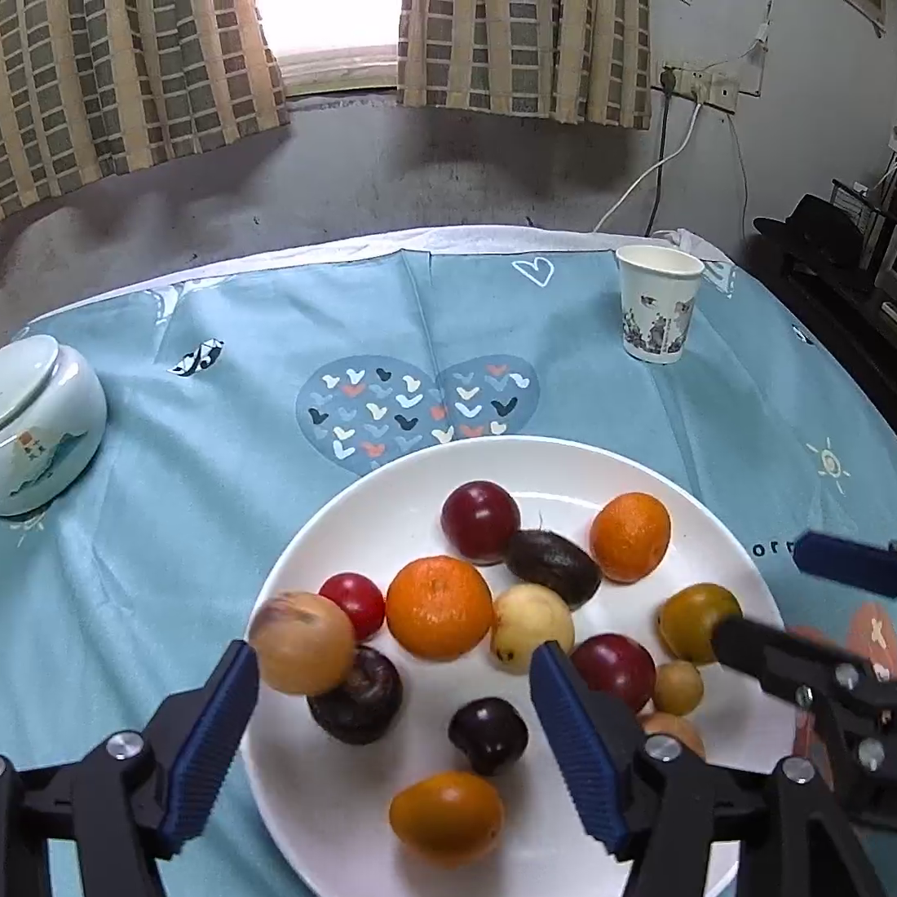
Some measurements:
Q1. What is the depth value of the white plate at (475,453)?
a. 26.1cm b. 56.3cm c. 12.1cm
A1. a

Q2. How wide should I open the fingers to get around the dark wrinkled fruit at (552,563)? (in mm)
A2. 23mm

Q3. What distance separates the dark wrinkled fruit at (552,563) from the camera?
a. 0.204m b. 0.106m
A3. a

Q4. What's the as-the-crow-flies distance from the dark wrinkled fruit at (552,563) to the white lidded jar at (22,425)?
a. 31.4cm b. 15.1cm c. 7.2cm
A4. a

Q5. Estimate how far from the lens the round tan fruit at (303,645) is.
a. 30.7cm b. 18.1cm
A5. b

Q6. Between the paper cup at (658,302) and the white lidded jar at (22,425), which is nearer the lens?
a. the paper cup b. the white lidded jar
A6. b

